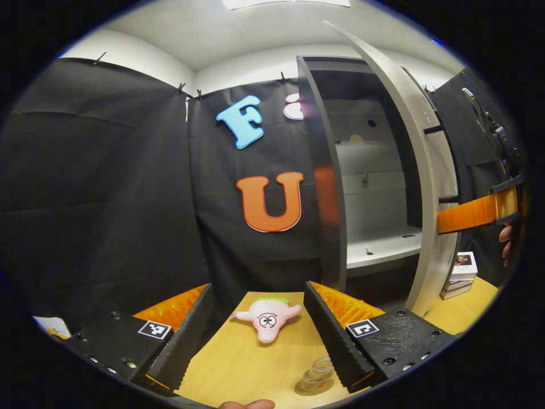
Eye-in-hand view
**which of pixel column 290, row 283 and the cabinet located at column 372, row 188 does the camera see from farther away**
Pixel column 290, row 283 lies farther out.

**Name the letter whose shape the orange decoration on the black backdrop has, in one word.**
U

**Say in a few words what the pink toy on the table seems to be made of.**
Soft plush fabric

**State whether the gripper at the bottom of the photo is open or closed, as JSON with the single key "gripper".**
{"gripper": "open"}

